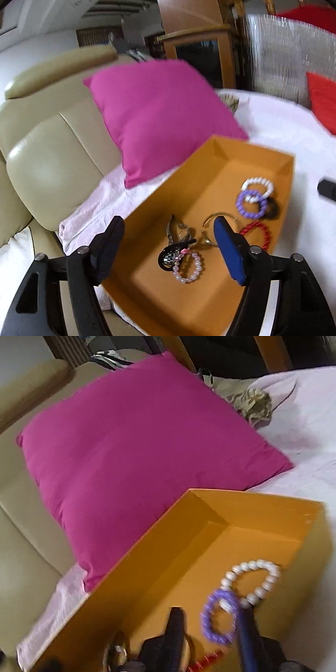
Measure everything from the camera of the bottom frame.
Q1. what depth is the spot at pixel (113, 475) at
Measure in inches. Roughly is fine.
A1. 16 inches

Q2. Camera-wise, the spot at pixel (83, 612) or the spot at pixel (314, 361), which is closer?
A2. the spot at pixel (83, 612)

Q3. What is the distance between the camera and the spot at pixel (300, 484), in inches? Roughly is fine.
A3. 14 inches

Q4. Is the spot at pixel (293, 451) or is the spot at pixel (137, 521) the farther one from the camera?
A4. the spot at pixel (293, 451)

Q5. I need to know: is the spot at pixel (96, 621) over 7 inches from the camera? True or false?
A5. true

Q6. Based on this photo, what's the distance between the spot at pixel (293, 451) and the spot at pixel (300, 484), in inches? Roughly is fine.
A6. 6 inches

